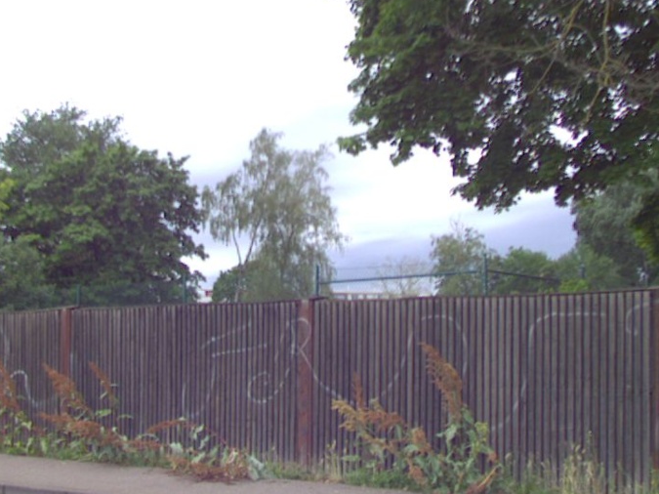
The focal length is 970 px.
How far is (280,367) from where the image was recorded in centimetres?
1167

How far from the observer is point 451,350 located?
10.7 m

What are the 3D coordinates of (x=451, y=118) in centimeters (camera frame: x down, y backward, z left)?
(-214, -1752, -207)

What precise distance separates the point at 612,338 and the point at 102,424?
6813mm

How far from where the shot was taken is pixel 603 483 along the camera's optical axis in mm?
9624

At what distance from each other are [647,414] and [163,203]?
5922 centimetres

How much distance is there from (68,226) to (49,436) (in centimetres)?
5771

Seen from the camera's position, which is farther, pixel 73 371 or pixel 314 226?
pixel 314 226

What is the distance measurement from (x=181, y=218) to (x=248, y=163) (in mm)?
12412

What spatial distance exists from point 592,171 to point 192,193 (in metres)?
52.2

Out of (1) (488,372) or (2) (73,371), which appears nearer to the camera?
(1) (488,372)

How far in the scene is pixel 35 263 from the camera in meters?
56.5

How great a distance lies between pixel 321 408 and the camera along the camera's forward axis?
11.4m

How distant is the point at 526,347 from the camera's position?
33.7ft

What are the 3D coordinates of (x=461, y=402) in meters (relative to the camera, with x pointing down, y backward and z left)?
(1.59, -10.32, -1.36)

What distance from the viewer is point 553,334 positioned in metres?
10.2

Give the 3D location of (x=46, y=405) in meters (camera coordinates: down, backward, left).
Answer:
(2.22, -13.59, 4.10)

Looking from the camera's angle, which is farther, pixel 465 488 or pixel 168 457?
pixel 168 457

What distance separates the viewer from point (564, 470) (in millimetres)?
9952

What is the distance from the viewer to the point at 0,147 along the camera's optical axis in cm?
6944

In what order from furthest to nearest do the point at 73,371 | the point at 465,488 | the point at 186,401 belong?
the point at 73,371 > the point at 186,401 > the point at 465,488

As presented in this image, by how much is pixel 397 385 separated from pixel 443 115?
7.26m

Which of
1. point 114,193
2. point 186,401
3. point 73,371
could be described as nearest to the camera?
point 186,401
